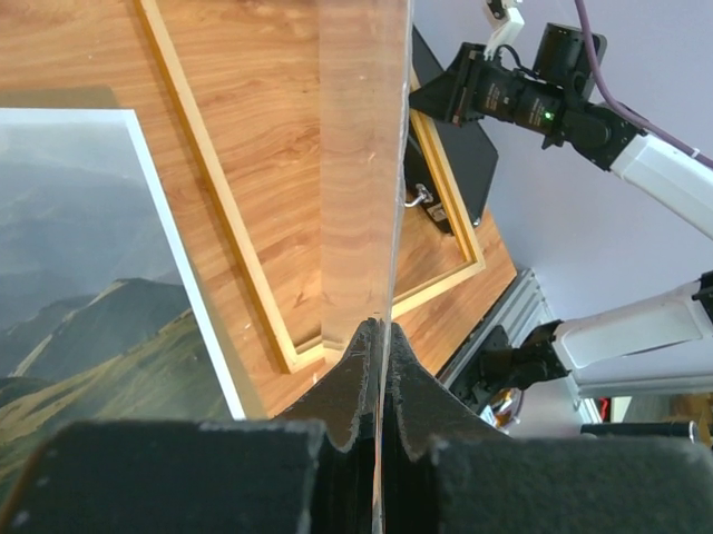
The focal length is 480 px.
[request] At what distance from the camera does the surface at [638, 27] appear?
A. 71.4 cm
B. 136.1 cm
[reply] A. 71.4 cm
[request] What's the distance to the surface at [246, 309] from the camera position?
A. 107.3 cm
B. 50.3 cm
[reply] B. 50.3 cm
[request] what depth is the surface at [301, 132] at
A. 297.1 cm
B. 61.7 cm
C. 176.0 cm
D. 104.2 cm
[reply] B. 61.7 cm
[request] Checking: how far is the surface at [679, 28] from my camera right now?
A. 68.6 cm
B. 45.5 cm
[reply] A. 68.6 cm
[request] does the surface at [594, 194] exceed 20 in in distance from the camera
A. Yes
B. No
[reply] A. Yes
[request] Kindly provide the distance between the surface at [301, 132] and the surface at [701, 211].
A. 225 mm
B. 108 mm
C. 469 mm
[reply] C. 469 mm
